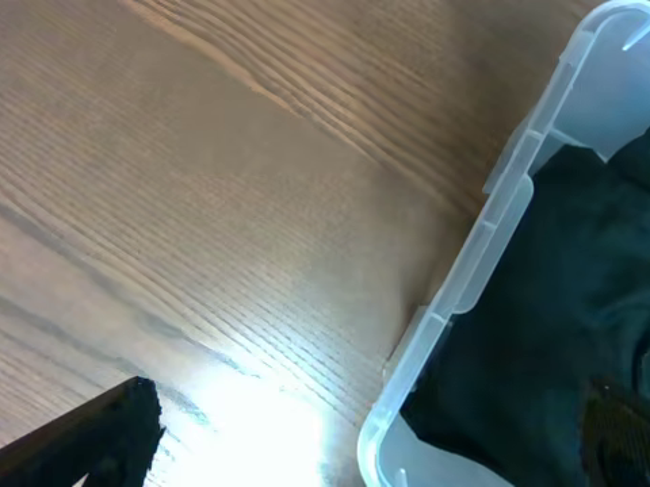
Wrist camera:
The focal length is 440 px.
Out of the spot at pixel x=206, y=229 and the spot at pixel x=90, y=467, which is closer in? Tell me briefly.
The spot at pixel x=90, y=467 is closer to the camera.
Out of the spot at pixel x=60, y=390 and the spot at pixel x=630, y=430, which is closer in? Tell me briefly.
The spot at pixel x=630, y=430 is closer to the camera.
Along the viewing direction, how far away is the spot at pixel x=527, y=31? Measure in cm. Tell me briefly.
Around 34.1 centimeters.
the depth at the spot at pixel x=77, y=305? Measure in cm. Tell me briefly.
The spot at pixel x=77, y=305 sits about 34.9 centimeters away.
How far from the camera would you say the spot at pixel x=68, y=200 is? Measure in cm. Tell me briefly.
Looks like 35.2 centimeters.
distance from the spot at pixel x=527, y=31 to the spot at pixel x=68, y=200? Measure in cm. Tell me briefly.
That's roughly 38.6 centimeters.
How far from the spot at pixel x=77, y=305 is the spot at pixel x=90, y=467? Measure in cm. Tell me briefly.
About 31.0 centimeters.
